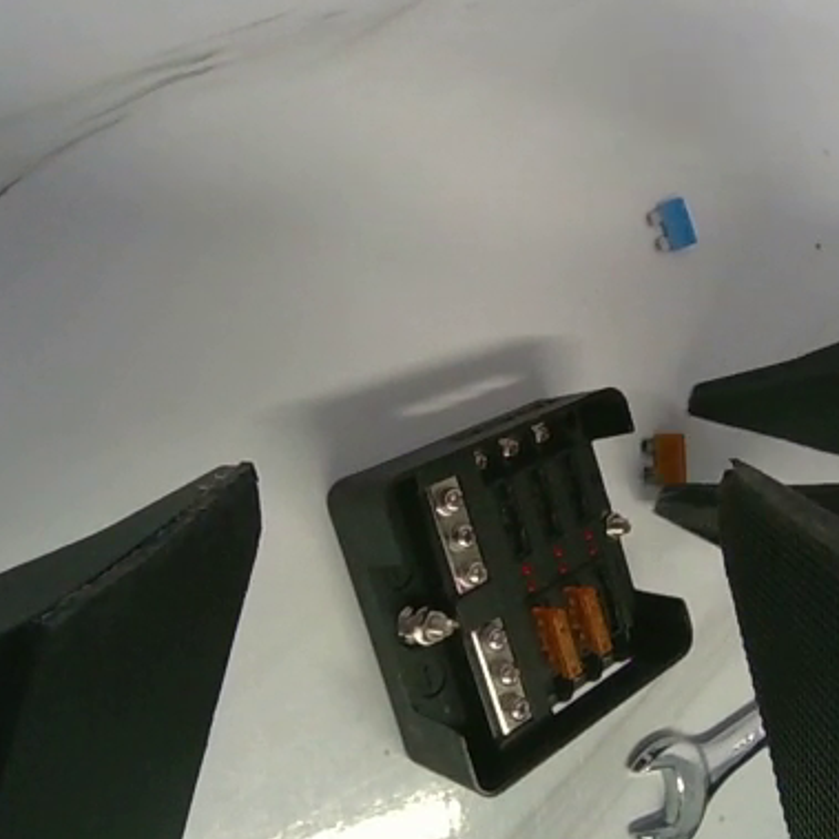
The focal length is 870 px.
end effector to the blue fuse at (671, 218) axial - 17.2cm
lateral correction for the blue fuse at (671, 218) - right
